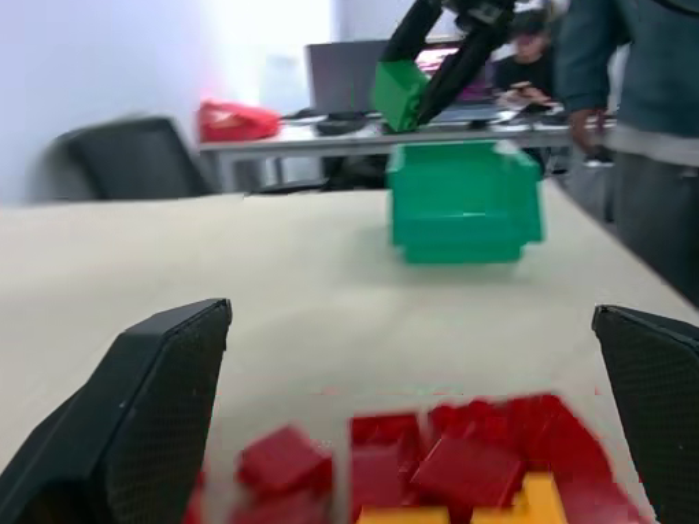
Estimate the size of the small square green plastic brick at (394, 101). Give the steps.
True size: about 4.4 cm
Edges: (389, 125), (405, 61)
Apparent size = sqrt((405 - 389)^2 + (125 - 61)^2) = 66 px
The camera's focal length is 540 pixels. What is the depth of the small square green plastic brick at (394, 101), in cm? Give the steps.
Distance = focal length * true size / apparent size = 540 * 4.4 / 66 = 36.0 cm
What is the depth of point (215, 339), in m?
0.09
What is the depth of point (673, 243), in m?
0.92
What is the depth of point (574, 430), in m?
0.24
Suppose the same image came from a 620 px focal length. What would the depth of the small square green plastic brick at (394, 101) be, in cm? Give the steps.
Distance = focal length * true size / apparent size = 620 * 4.4 / 66 = 41.3 cm
